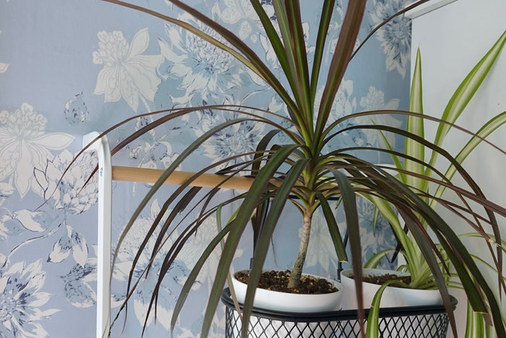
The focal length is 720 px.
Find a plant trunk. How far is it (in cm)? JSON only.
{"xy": [301, 250], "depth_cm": 95.4}
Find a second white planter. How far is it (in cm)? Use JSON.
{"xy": [388, 293], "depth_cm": 103.1}
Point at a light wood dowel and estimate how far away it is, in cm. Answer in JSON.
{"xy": [180, 177], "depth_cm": 95.7}
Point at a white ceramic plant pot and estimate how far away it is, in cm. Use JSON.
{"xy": [291, 299], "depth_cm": 91.3}
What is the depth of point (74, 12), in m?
1.097
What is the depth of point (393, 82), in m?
1.384
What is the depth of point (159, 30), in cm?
116.2
